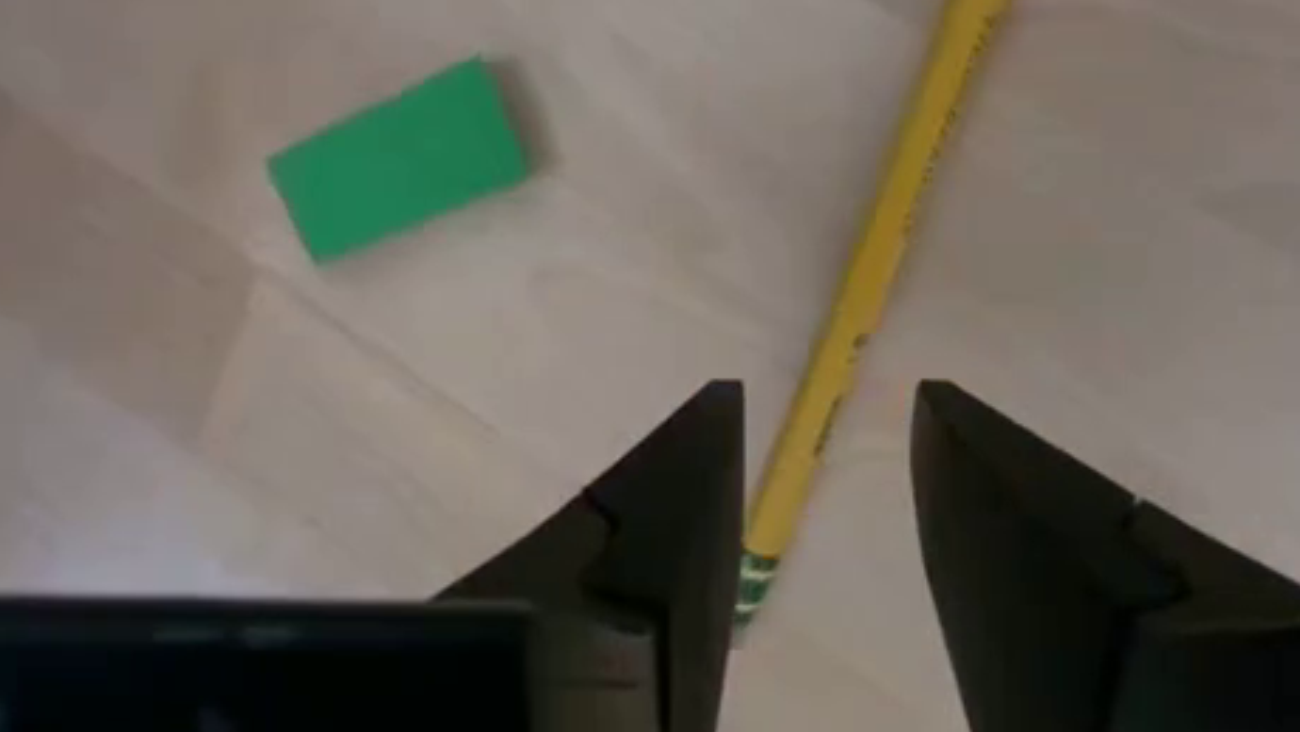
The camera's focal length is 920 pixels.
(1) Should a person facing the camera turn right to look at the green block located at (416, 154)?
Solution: Yes
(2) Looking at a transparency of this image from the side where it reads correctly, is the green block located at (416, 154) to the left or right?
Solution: Left
